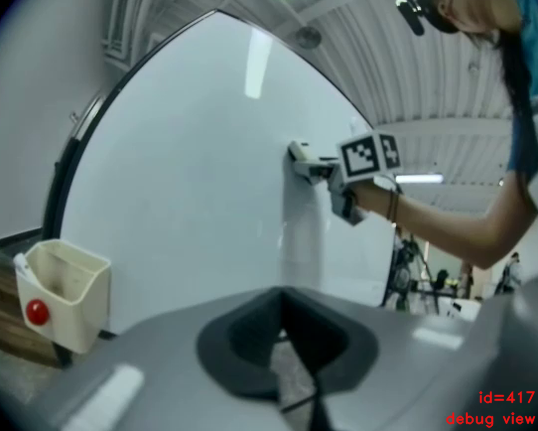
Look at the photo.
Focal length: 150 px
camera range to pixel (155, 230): 215 millimetres
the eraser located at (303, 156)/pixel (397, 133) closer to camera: The eraser located at (303, 156)
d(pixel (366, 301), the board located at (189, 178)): 764 millimetres
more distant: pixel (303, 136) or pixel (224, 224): Pixel (303, 136)
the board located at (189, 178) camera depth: 241 millimetres
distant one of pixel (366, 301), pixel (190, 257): Pixel (366, 301)
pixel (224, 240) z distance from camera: 268 millimetres
